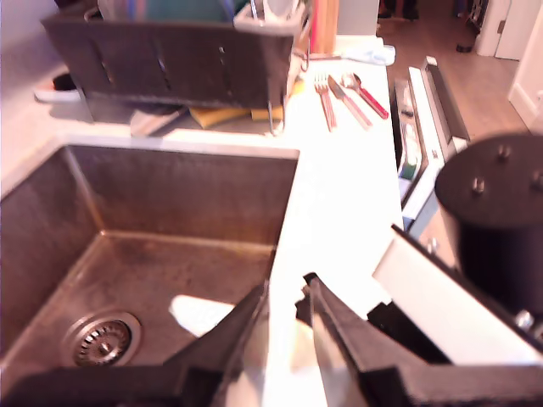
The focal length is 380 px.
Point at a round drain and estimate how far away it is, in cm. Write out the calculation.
Pixel: (104, 339)
Edge pixels: (63, 340), (140, 337)
Size in the image = sqrt((140 - 63)^2 + (340 - 337)^2) = 77 px
Physical size: about 10.5 cm
Distance from the camera = focal length * physical size / size in the image = 380 * 10.5 / 77 = 51.8 cm
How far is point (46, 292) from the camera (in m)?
0.574
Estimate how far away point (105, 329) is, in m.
0.551
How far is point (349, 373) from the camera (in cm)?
8.4
